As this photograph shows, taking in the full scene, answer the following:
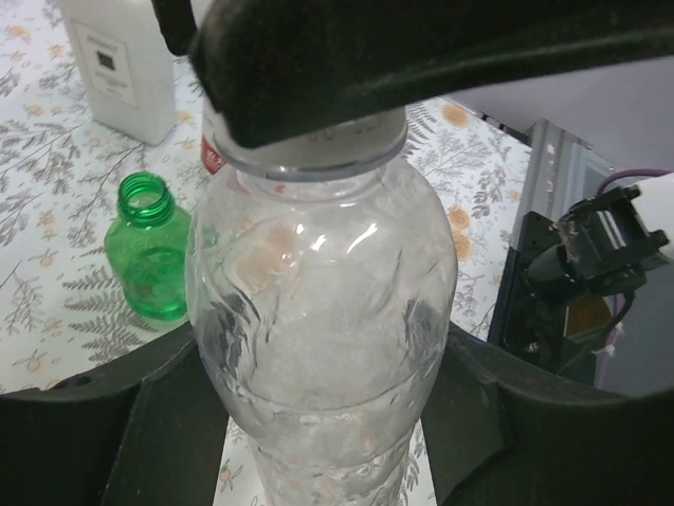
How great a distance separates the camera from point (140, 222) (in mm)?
232

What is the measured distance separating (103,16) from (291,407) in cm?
35.3

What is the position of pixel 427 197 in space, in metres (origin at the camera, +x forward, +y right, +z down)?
(0.081, 0.018, -0.011)

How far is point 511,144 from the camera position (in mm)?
597

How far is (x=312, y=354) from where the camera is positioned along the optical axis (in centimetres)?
6.9

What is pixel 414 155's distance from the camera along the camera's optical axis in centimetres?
52.9

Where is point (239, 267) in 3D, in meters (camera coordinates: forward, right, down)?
(0.070, -0.016, 0.002)

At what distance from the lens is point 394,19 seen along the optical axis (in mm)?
42

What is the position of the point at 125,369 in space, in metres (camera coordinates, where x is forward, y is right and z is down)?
(0.082, -0.043, 0.023)

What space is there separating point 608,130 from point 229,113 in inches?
28.57

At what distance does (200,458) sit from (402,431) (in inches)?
2.03

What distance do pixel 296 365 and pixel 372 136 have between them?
0.039 m

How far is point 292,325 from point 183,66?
513mm

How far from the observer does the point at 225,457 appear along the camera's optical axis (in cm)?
31.8

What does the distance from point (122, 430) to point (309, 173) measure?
50mm

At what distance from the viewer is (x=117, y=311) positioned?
34.4 centimetres

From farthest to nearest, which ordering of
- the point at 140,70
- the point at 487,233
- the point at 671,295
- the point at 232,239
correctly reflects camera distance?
the point at 671,295 > the point at 487,233 > the point at 140,70 > the point at 232,239

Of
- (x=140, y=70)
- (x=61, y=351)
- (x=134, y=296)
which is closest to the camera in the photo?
(x=134, y=296)

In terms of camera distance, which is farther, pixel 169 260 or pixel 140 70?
pixel 140 70

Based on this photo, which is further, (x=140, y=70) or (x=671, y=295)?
(x=671, y=295)

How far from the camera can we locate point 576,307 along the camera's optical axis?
1.559 ft

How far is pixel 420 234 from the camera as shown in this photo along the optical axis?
75 millimetres
